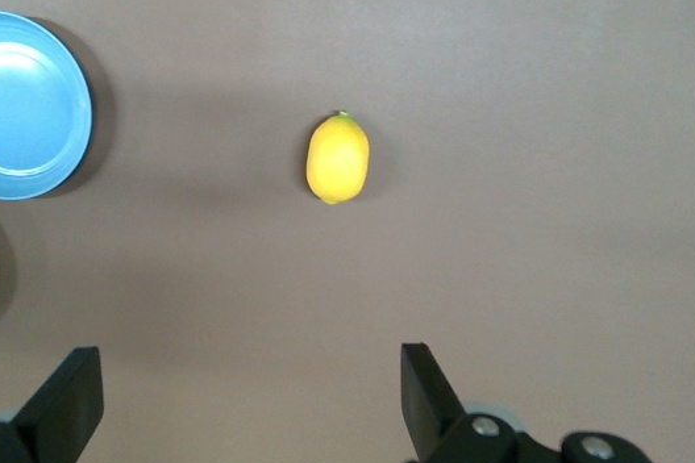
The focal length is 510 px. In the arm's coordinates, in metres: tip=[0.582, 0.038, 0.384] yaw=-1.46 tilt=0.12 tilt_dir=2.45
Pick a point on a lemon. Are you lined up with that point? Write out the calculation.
Lemon: pixel (337, 158)
Spot straight below the gripper: (302, 150)
Offset right in the picture: about 0.035 m
Offset up in the picture: about 0.003 m
Picture right, in the arm's axes = (cos(yaw), sin(yaw)) = (cos(-1.46), sin(-1.46)) = (0.111, -0.994)
Picture up, in the arm's axes = (-sin(yaw), cos(yaw)) = (0.994, 0.111)
Move = offset right * picture right + offset up * picture up = 0.035 * (0.111, -0.994) + 0.003 * (0.994, 0.111) = (0.007, -0.034) m
Goal = tip + move = (0.582, 0.038) + (0.007, -0.034) = (0.589, 0.004) m
Length of the move = sqrt(0.007^2 + (-0.034)^2) = 0.035 m
Lined up (within 0.02 m)? 0.035 >= 0.02, so no
